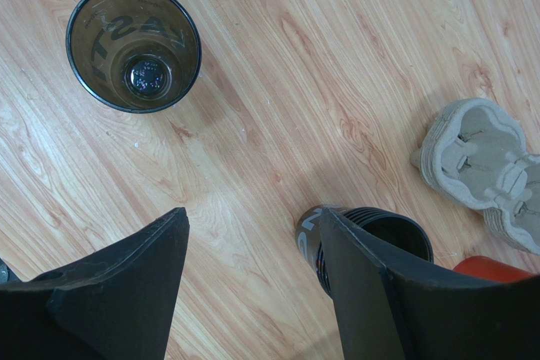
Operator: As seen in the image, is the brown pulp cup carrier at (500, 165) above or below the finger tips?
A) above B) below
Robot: A
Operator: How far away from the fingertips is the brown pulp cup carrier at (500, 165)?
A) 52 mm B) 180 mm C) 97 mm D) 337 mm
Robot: D
